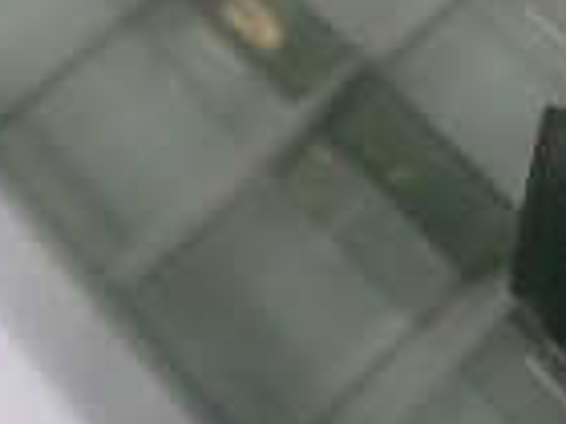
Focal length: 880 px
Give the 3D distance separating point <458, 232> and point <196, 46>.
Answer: 71 mm
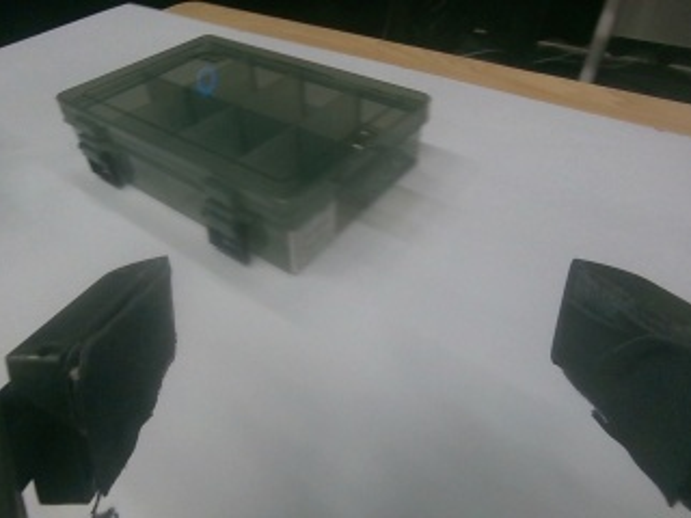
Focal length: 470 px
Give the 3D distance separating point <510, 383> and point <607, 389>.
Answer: 125 mm
